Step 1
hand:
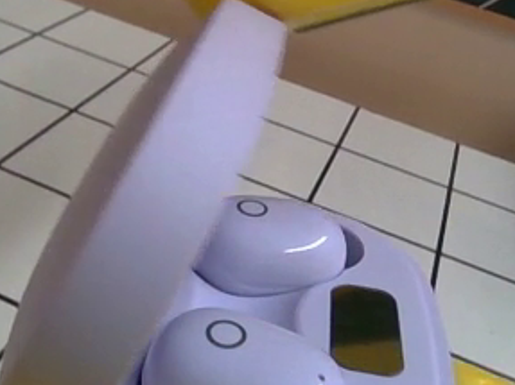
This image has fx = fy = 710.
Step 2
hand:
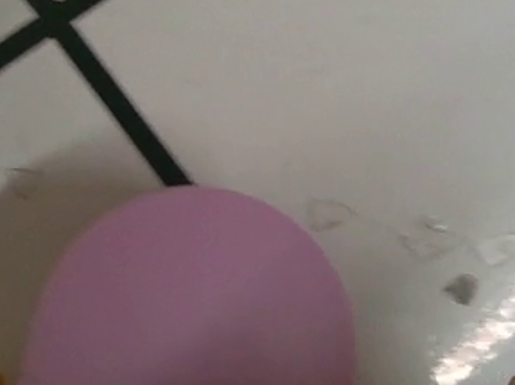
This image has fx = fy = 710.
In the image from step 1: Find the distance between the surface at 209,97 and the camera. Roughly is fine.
6 cm
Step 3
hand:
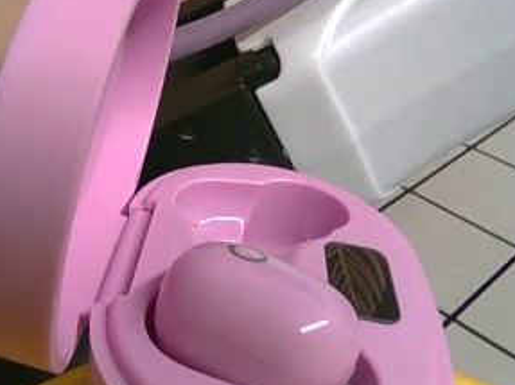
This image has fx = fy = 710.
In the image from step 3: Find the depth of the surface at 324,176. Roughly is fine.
18 cm
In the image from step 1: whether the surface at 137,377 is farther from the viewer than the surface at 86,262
yes
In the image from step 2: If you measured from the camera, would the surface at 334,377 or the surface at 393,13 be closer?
the surface at 334,377
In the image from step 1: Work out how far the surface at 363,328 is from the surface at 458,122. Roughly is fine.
69 cm
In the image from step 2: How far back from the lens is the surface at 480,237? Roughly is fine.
12 cm
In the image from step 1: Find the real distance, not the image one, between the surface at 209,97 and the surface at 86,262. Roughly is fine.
2 cm
